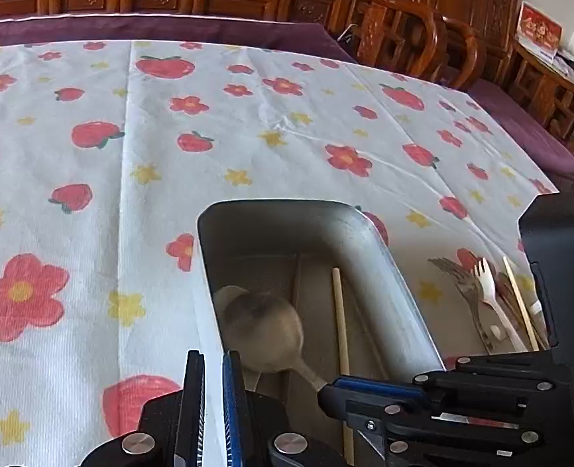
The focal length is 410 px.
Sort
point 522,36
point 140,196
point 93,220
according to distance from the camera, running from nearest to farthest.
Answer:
1. point 93,220
2. point 140,196
3. point 522,36

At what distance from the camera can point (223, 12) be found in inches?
44.09

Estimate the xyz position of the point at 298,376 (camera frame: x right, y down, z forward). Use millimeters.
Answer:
(9, 86, 237)

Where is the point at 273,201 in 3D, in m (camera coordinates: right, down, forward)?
(-0.009, -0.021, 0.264)

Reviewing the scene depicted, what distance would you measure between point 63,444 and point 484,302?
1.124ft

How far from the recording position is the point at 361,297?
0.948ft

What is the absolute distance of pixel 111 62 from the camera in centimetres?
48.4

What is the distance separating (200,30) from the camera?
3.154 feet

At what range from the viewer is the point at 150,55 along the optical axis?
0.525 meters

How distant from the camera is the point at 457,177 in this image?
49.1cm

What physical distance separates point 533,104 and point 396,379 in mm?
1534

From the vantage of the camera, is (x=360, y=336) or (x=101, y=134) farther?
(x=101, y=134)

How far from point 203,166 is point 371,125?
26.2 cm

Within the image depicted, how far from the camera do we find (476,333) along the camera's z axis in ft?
1.014

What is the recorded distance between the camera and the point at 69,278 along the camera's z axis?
24.1cm

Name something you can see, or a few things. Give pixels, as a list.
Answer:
- spoon (268, 329)

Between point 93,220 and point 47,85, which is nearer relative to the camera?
point 93,220

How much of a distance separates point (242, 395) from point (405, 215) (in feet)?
1.082
